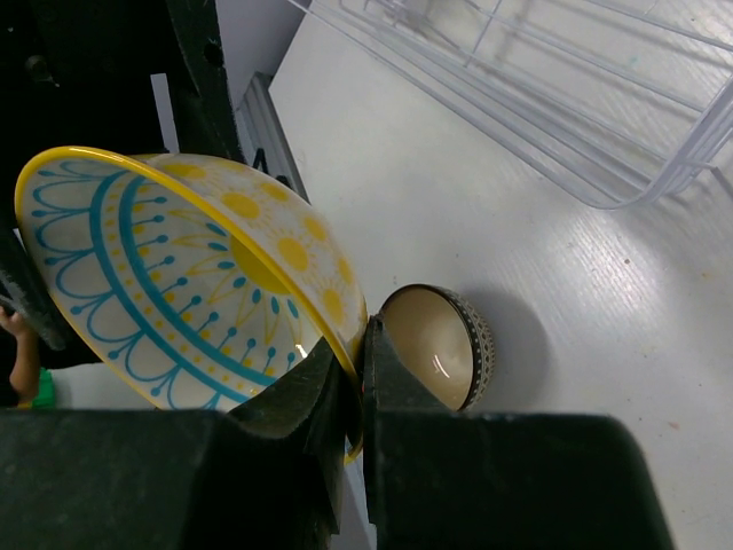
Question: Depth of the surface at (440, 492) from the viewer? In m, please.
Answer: 0.031 meters

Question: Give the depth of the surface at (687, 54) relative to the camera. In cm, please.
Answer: 26.6 centimeters

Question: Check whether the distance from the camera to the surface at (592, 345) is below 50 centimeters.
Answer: yes

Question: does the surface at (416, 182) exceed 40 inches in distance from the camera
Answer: no

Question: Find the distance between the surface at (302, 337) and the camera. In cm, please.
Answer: 17.8 centimeters

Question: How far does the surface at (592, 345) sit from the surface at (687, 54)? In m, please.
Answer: 0.189 meters

